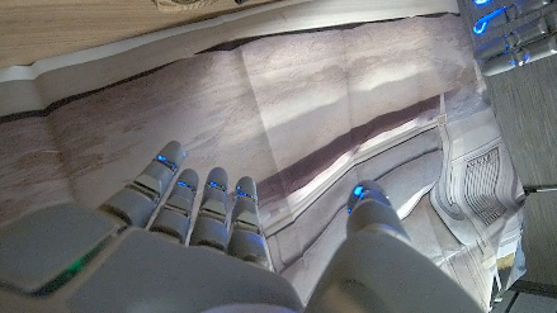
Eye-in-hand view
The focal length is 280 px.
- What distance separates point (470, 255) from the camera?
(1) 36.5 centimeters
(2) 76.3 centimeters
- 2
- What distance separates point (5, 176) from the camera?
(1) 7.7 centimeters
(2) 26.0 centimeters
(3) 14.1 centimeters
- 2
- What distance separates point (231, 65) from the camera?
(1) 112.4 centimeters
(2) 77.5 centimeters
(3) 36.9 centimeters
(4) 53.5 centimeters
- 3
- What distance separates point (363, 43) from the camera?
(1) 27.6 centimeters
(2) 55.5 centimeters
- 2
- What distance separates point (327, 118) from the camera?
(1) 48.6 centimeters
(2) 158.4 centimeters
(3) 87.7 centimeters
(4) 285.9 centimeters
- 1
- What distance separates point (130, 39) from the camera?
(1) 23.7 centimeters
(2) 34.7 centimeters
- 2
